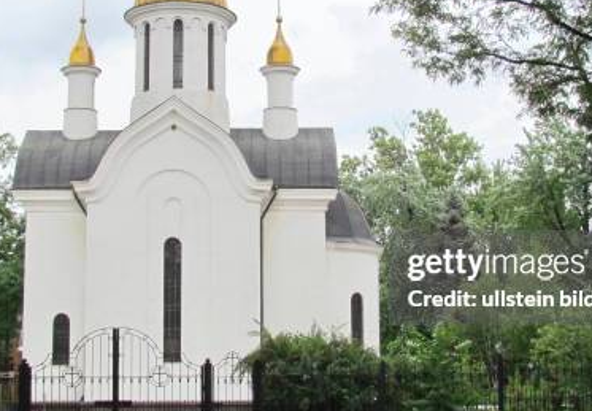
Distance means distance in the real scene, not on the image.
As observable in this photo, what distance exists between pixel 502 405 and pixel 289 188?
1007 centimetres

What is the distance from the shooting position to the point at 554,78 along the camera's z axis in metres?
19.0

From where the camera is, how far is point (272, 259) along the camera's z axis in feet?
86.2

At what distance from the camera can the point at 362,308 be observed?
27498mm

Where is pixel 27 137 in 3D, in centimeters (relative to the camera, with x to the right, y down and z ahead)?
(-692, -176, 2776)

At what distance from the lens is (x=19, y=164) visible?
88.4 feet

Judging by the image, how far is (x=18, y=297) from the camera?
40.9 metres

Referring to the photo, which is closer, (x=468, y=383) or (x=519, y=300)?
(x=468, y=383)

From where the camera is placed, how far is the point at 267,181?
83.8 ft

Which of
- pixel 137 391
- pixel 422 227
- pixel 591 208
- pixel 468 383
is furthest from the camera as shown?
pixel 422 227

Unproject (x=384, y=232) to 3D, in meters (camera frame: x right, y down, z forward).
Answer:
(3.63, 1.10, 44.02)

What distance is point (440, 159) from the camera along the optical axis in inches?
1873

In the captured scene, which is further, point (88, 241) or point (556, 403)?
point (88, 241)

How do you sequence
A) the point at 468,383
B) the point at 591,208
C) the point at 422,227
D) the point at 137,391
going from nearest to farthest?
the point at 468,383 → the point at 137,391 → the point at 591,208 → the point at 422,227

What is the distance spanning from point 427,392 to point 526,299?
34.4 ft

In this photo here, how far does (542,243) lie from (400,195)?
42.7ft

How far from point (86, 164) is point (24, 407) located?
1071cm

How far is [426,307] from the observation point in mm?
27159

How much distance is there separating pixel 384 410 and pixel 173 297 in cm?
890

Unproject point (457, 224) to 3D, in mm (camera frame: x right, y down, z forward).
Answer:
(5762, 675, 38303)

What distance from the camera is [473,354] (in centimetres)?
2983

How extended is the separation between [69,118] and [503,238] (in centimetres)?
1434
